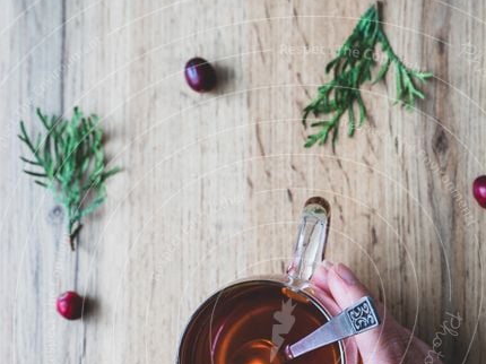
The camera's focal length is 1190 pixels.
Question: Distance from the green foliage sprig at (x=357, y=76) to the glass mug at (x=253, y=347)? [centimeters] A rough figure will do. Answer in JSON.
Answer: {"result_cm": 15}

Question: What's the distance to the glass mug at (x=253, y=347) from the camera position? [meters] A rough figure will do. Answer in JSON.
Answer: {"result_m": 0.54}

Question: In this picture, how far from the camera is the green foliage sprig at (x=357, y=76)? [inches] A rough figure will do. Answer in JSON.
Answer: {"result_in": 23}

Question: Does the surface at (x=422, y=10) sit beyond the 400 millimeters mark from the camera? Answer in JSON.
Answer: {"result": true}

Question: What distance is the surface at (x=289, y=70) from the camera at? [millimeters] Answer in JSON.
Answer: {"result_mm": 589}

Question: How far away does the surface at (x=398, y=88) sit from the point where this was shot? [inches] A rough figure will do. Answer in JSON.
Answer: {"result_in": 23}

